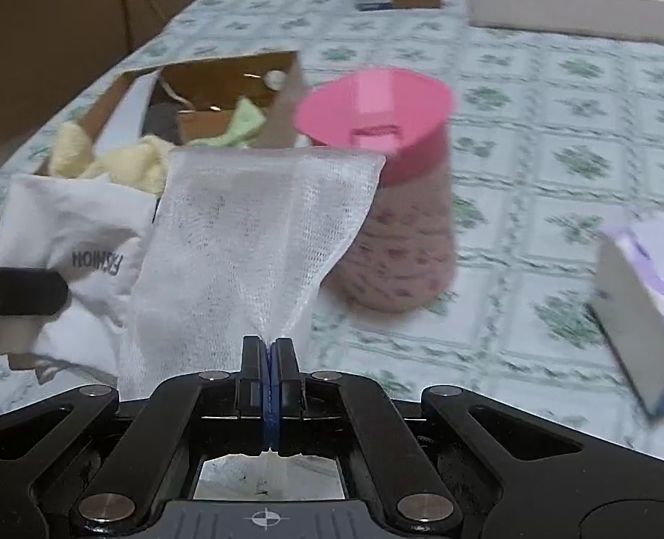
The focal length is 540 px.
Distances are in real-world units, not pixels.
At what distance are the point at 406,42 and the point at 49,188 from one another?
54.8cm

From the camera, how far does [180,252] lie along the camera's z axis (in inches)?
6.51

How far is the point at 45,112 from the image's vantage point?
1.550m

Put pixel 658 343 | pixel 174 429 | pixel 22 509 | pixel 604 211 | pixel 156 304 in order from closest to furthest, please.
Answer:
pixel 22 509
pixel 174 429
pixel 156 304
pixel 658 343
pixel 604 211

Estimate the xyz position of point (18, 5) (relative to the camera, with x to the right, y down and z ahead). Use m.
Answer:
(-0.940, -0.798, 1.313)

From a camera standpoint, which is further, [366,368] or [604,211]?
[604,211]

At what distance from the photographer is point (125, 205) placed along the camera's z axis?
20.3cm

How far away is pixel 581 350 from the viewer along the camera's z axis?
0.317 metres

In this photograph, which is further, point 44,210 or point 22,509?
point 44,210

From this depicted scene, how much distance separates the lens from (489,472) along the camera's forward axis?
6.7 cm

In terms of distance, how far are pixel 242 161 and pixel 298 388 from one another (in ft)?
0.299

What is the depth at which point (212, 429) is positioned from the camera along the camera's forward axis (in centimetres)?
9.5

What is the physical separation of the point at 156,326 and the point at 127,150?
0.296m

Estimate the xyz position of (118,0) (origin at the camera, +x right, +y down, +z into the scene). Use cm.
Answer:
(-73.6, -94.5, 164.0)

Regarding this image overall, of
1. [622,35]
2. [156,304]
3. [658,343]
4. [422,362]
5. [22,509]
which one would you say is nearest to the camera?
[22,509]

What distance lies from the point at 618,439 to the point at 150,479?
292 millimetres

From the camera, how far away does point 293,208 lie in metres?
0.169

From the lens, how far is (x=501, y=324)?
34.6 centimetres

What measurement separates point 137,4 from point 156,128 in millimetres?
1529

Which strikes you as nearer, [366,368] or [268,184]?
[268,184]

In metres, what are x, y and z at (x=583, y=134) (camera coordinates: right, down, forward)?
(0.239, -0.120, 0.461)

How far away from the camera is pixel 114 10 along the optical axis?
1.649 meters

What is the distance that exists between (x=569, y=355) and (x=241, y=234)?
0.795 ft
